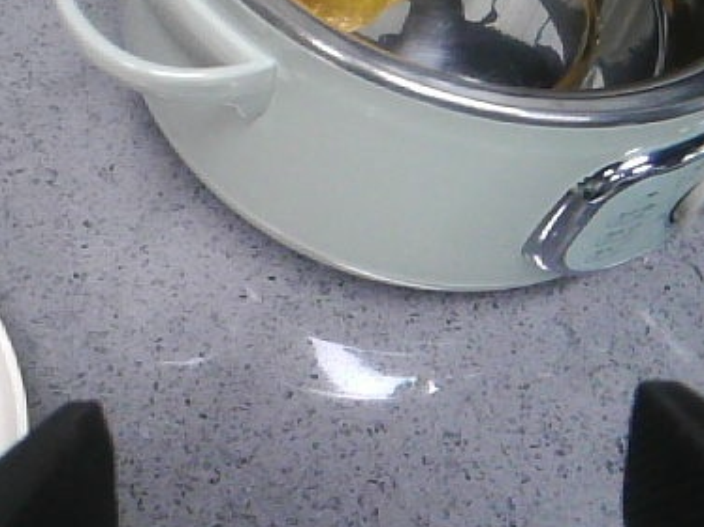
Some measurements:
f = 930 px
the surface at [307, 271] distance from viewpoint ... 14.2 inches
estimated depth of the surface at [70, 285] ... 13.5 inches
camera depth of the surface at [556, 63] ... 15.0 inches
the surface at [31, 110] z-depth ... 14.5 inches
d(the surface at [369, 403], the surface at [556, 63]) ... 6.3 inches
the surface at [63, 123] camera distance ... 14.5 inches
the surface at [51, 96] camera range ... 14.7 inches
